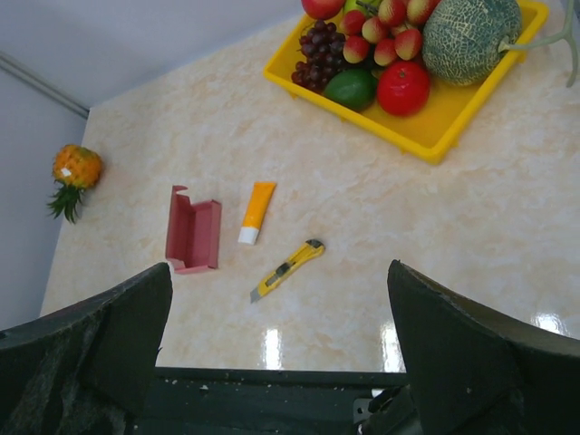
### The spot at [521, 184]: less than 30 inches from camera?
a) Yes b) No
a

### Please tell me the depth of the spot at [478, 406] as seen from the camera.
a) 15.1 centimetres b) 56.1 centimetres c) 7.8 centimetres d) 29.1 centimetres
c

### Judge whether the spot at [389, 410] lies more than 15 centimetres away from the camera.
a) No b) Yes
b

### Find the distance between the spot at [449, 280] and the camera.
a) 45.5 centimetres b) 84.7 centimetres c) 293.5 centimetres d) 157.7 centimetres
a

